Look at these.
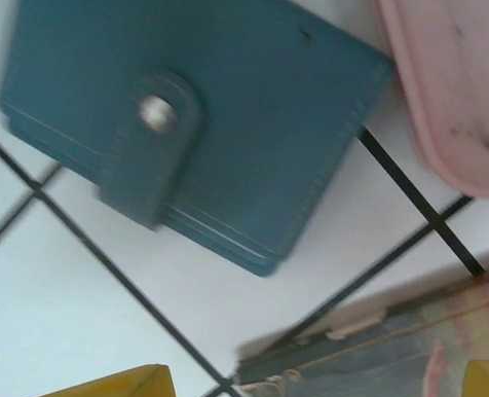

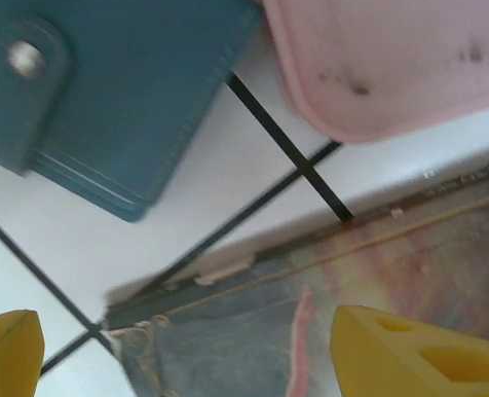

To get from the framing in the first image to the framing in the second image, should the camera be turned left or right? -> Right.
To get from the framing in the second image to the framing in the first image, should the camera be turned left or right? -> Left.
